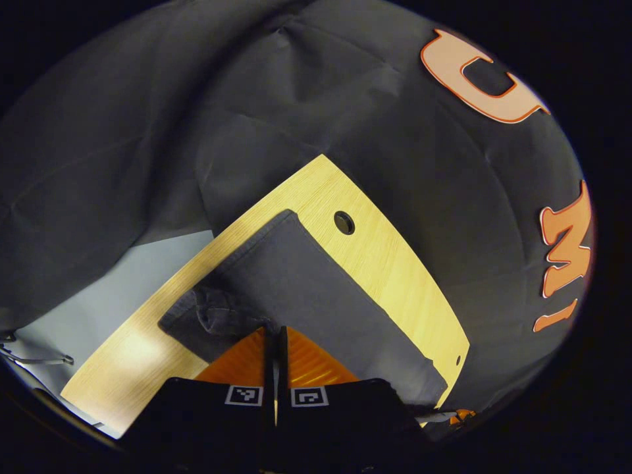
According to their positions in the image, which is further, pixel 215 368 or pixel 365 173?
pixel 365 173

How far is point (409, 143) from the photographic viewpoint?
36.0cm

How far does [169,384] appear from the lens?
50 mm

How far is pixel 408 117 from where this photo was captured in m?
0.323

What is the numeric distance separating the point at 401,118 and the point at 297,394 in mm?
466

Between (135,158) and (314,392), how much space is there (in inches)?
21.29

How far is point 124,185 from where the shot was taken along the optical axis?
1.114 ft

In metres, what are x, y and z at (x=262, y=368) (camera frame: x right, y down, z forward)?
(-0.024, 0.076, 0.085)

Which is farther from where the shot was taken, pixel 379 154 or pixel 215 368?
pixel 379 154

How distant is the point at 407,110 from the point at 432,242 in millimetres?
349

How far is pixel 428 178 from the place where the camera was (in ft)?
1.281

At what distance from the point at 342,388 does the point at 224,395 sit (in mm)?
48

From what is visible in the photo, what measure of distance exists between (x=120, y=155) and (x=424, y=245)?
744 millimetres

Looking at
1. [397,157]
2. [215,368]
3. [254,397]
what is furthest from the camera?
[397,157]

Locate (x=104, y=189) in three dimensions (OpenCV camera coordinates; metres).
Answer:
(-0.463, -0.130, 0.280)

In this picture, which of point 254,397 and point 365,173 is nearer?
point 254,397

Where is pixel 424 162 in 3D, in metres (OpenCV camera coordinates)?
(0.233, -0.171, 0.374)

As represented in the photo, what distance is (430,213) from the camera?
43.9 cm

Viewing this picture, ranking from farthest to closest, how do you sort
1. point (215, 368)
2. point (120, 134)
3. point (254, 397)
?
point (120, 134) > point (215, 368) > point (254, 397)

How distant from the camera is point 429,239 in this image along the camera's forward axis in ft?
1.576

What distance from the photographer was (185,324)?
0.142 metres

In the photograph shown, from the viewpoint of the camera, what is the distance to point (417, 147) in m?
0.359

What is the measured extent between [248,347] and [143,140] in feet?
1.573
